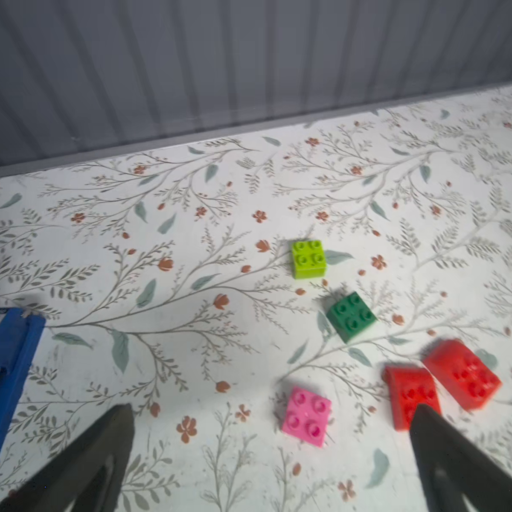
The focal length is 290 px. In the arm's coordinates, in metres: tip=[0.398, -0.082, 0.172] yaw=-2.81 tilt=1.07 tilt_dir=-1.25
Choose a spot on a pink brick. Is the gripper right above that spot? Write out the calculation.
Pink brick: pixel (307, 411)
Where the gripper would land: (264, 444)
Gap right in the picture: about 0.033 m
Gap up in the picture: about 0.019 m
Picture right, in the arm's axes = (cos(yaw), sin(yaw)) = (cos(-2.81), sin(-2.81)) = (-0.946, -0.326)
Picture up, in the arm's axes = (-sin(yaw), cos(yaw)) = (0.326, -0.946)
Move = gap right * picture right + gap up * picture up = 0.033 * (-0.946, -0.326) + 0.019 * (0.326, -0.946) = (-0.025, -0.029) m
New position = tip + move = (0.398, -0.082) + (-0.025, -0.029) = (0.373, -0.111) m
Length of the move = sqrt((-0.025)^2 + (-0.029)^2) = 0.038 m
Lined up (within 0.02 m)? 0.038 >= 0.02, so no
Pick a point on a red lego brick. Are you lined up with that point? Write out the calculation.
Red lego brick: pixel (455, 365)
Where the gripper would land: (264, 444)
Gap right in the picture: about 0.161 m
Gap up in the picture: about 0.052 m
Picture right, in the arm's axes = (cos(yaw), sin(yaw)) = (cos(-2.81), sin(-2.81)) = (-0.946, -0.326)
Picture up, in the arm's axes = (-sin(yaw), cos(yaw)) = (0.326, -0.946)
Move = gap right * picture right + gap up * picture up = 0.161 * (-0.946, -0.326) + 0.052 * (0.326, -0.946) = (-0.135, -0.102) m
New position = tip + move = (0.398, -0.082) + (-0.135, -0.102) = (0.263, -0.184) m
Length of the move = sqrt((-0.135)^2 + (-0.102)^2) = 0.169 m
Lined up (within 0.02 m)? 0.169 >= 0.02, so no
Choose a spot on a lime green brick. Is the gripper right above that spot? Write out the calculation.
Lime green brick: pixel (307, 251)
Where the gripper would land: (264, 444)
Gap right in the picture: about 0.043 m
Gap up in the picture: about 0.156 m
Picture right, in the arm's axes = (cos(yaw), sin(yaw)) = (cos(-2.81), sin(-2.81)) = (-0.946, -0.326)
Picture up, in the arm's axes = (-sin(yaw), cos(yaw)) = (0.326, -0.946)
Move = gap right * picture right + gap up * picture up = 0.043 * (-0.946, -0.326) + 0.156 * (0.326, -0.946) = (0.010, -0.162) m
New position = tip + move = (0.398, -0.082) + (0.010, -0.162) = (0.408, -0.244) m
Length of the move = sqrt(0.010^2 + (-0.162)^2) = 0.162 m
Lined up (within 0.02 m)? 0.162 >= 0.02, so no
